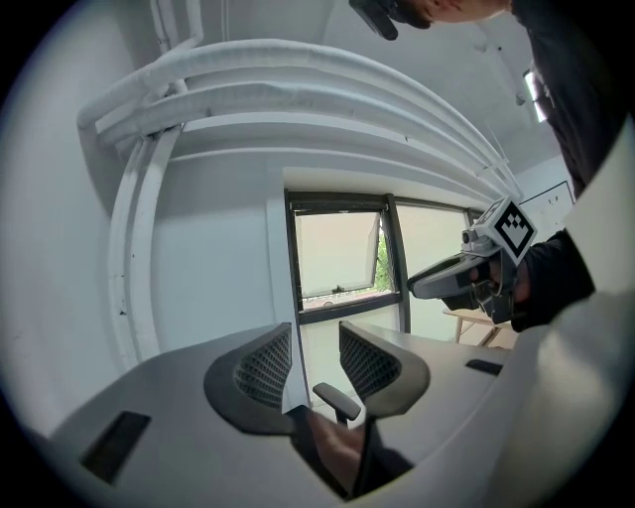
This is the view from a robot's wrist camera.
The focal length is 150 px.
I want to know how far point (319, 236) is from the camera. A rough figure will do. ~1.3 m
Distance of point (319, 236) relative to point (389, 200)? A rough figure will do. ~0.7 m
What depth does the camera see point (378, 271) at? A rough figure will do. ~1.5 m
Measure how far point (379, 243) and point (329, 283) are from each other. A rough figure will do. ~0.6 m
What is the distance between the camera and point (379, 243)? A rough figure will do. ~1.4 m
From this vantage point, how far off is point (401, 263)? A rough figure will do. ~1.2 m
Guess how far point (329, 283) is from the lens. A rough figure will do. ~1.4 m
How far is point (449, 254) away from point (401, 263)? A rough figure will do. ~1.0 m
